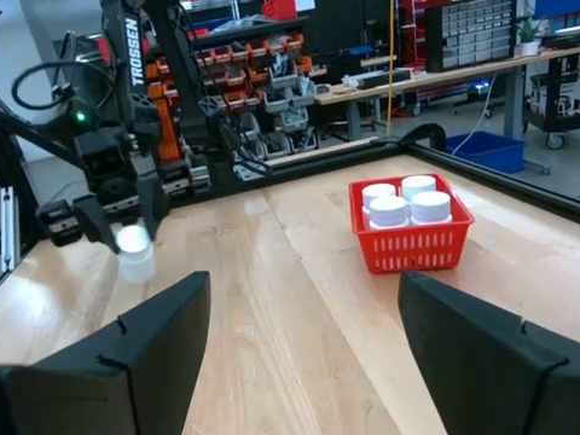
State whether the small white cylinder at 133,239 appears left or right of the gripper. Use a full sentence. For alignment with the small white cylinder at 133,239, the direction of travel is left.
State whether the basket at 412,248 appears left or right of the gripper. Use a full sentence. For alignment with the basket at 412,248, the direction of travel is right.
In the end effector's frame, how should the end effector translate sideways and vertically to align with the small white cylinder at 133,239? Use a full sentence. To line the gripper up with the small white cylinder at 133,239 in its own frame, it should move 15.3 cm left and 11.2 cm down.
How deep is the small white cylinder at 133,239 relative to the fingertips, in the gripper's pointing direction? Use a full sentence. The forward offset of the small white cylinder at 133,239 from the gripper's fingertips along the gripper's pointing direction is 28.9 cm.
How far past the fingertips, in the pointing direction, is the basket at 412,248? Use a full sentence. For the fingertips to be even with the basket at 412,248, the arm must advance 26.2 cm.
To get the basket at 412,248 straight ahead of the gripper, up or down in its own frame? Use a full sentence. In the gripper's own frame, the vertical direction toward the basket at 412,248 is down.
